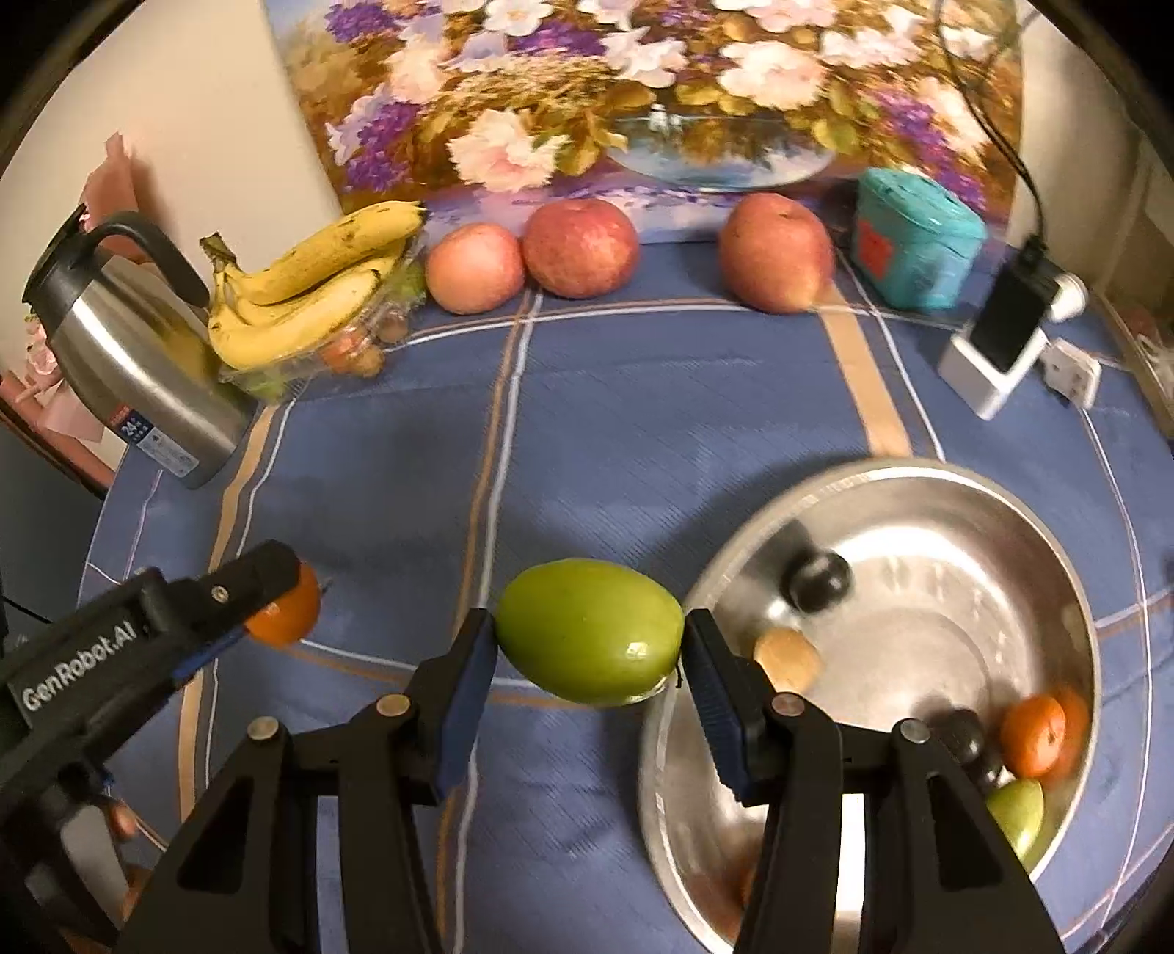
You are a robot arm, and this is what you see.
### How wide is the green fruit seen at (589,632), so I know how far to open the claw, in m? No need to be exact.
The green fruit seen at (589,632) is roughly 0.05 m across.

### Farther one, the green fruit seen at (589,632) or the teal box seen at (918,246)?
Between the teal box seen at (918,246) and the green fruit seen at (589,632), the one that lies farther from the camera is the teal box.

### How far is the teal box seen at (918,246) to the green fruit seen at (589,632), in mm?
The actual distance between the teal box seen at (918,246) and the green fruit seen at (589,632) is close to 294 mm.

